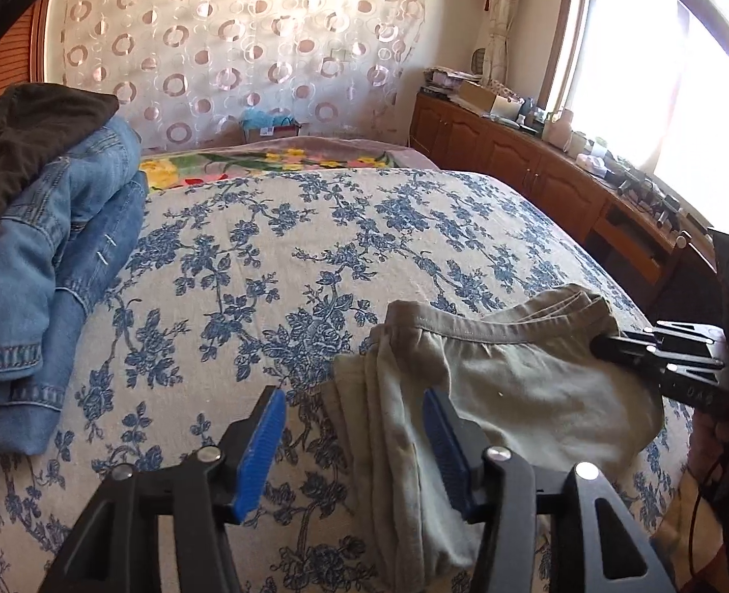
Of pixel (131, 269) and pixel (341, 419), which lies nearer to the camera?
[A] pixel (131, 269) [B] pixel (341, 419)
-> [B] pixel (341, 419)
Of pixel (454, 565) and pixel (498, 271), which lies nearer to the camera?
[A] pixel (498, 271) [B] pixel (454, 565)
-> [B] pixel (454, 565)
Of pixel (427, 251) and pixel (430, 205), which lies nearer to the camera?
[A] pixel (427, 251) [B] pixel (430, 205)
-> [A] pixel (427, 251)
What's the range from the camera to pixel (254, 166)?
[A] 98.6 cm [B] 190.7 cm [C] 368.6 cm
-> [A] 98.6 cm
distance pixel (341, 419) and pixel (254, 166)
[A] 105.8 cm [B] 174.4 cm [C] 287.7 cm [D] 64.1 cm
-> [A] 105.8 cm
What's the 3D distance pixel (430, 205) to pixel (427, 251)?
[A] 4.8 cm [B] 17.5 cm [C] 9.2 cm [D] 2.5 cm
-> [C] 9.2 cm
